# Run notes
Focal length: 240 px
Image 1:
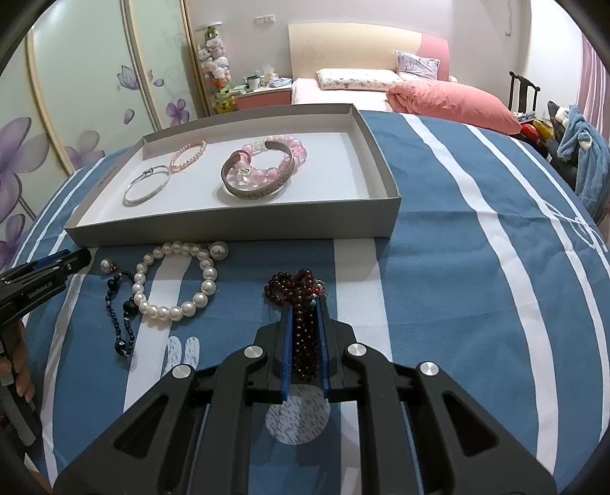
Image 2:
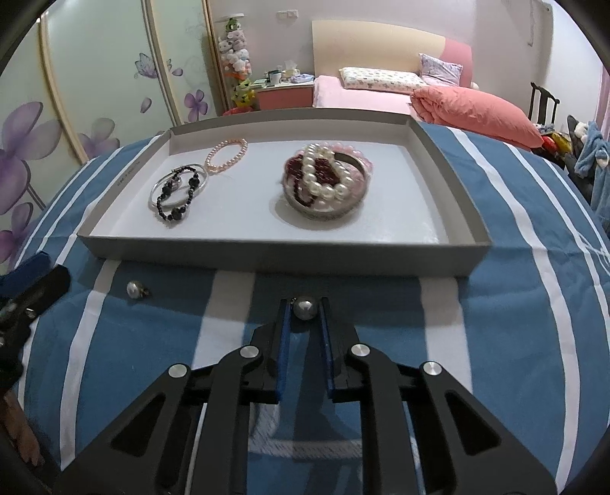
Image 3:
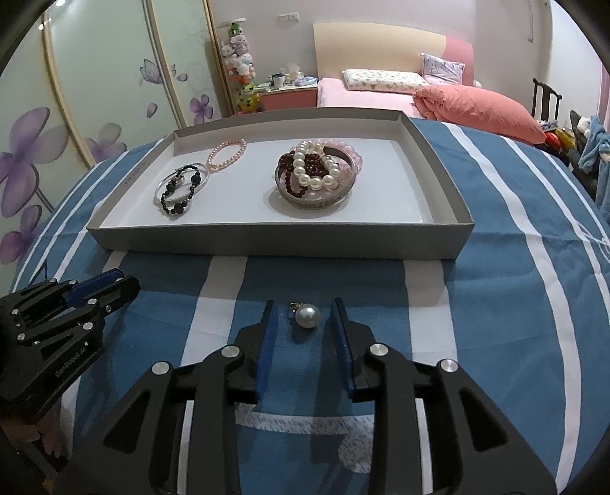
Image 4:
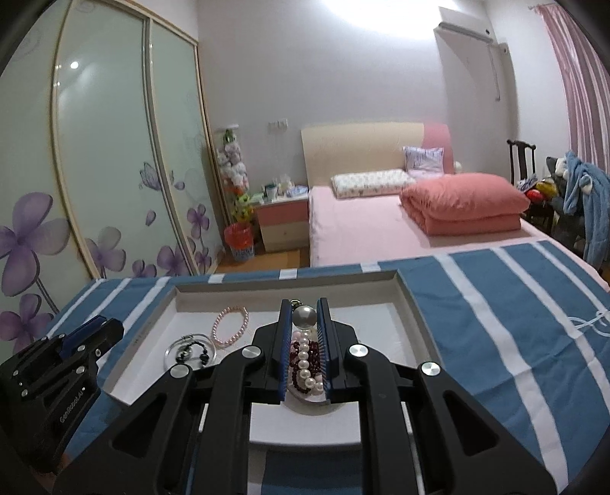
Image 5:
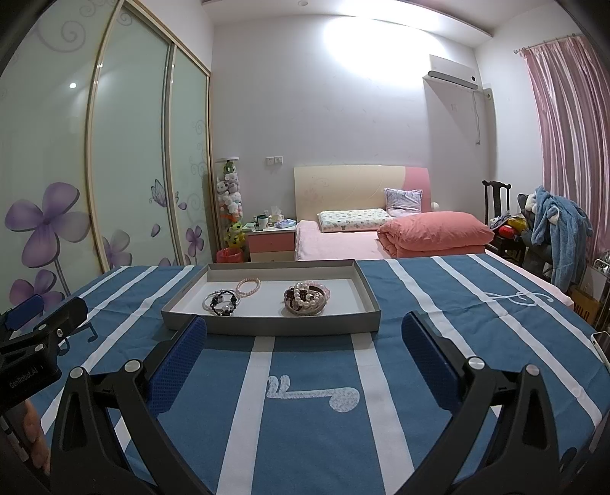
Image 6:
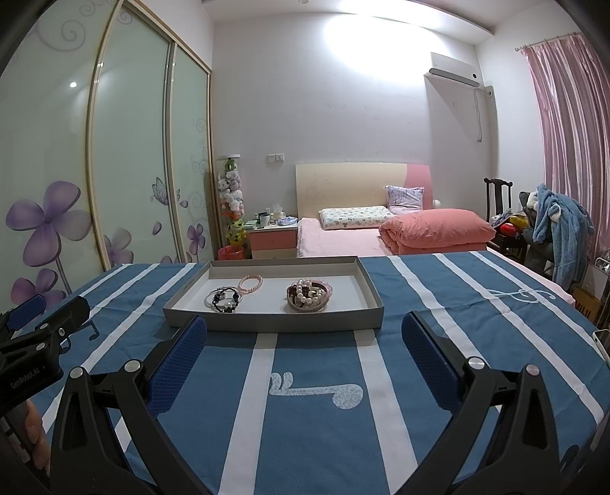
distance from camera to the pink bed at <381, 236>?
From the look of it, the pink bed at <381, 236> is 1.651 metres from the camera.
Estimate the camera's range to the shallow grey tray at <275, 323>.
From where the picture was taken, the shallow grey tray at <275, 323> is about 0.297 metres away.
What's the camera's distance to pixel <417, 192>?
Pixel <417, 192> has a depth from the camera of 2.199 metres.
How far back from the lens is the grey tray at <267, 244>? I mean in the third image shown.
Along the camera's viewing axis, the grey tray at <267, 244> is 0.141 metres out.
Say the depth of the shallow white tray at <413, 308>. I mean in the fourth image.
In camera coordinates, the shallow white tray at <413, 308> has a depth of 0.224 metres.
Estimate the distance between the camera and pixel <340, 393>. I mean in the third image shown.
Relative to the camera, pixel <340, 393> sits at a depth of 0.098 metres.
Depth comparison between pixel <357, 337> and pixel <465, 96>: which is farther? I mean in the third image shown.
Between pixel <465, 96> and pixel <357, 337>, the one that lies farther from the camera is pixel <465, 96>.
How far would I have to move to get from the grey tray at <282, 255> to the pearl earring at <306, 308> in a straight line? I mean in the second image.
The distance separating the grey tray at <282, 255> and the pearl earring at <306, 308> is roughly 0.031 metres.
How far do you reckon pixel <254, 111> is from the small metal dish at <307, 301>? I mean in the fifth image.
Measured in 3D, the distance from pixel <254, 111> to the small metal dish at <307, 301> is 2.353 metres.
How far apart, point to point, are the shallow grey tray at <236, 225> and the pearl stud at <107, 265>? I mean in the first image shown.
The 3D distance between the shallow grey tray at <236, 225> and the pearl stud at <107, 265> comes to 0.130 metres.
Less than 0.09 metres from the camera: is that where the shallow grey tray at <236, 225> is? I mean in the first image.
nope
